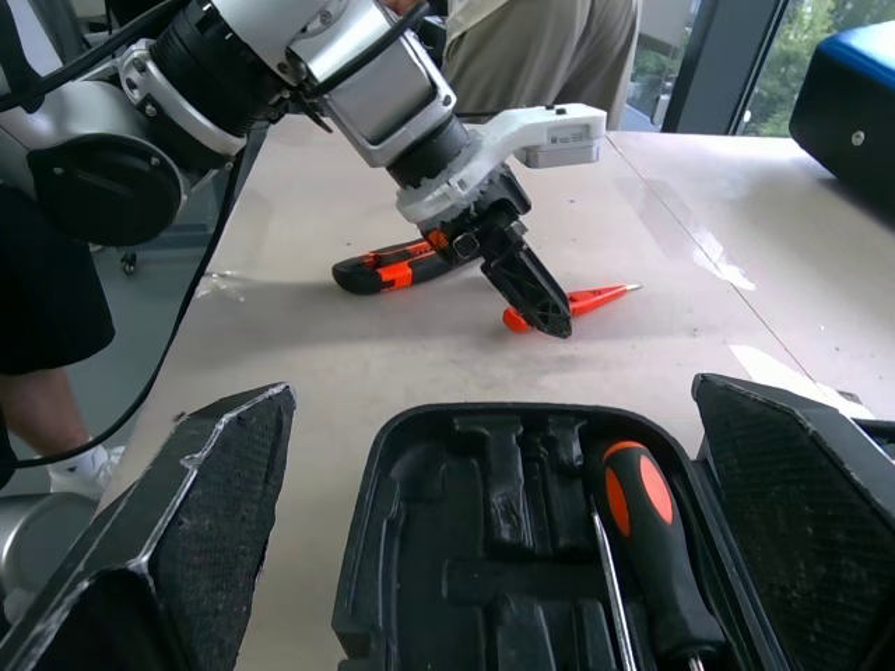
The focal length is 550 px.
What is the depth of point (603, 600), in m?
0.203
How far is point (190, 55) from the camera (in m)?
0.245
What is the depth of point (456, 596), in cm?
20.4
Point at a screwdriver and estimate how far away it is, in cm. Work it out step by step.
Pixel: (645, 510)
Edge pixels: (634, 564), (686, 547)
Size in the image = √((686 - 634)² + (564 - 547)²) = 55 px
Real size ≈ 2.1 cm
Depth = focal length × real size / size in the image = 550 × 2.1 / 55 = 21.0 cm
